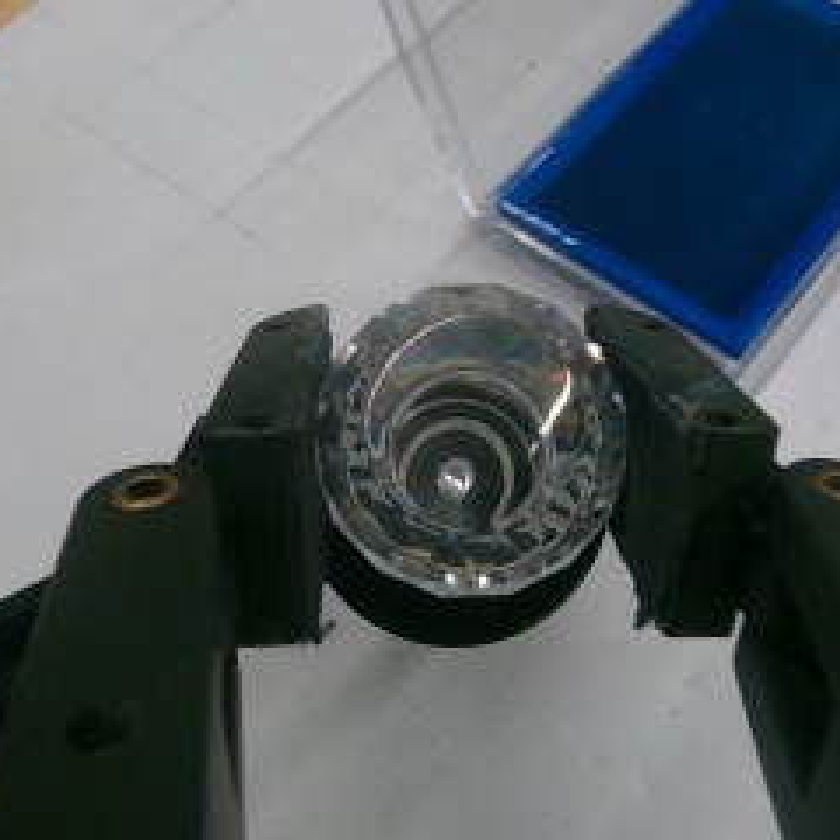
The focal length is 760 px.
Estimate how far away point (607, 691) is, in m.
0.18
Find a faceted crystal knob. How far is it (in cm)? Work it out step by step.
Position in the image: (470, 404)
Endpoints: (472, 288), (472, 593)
Size in pixels = 593 − 288 = 305 px
True size ≈ 3.7 cm
Depth = focal length × true size ÷ size in pixels = 760 × 3.7 ÷ 305 = 9.2 cm
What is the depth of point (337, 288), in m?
0.23
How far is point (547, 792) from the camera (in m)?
0.17
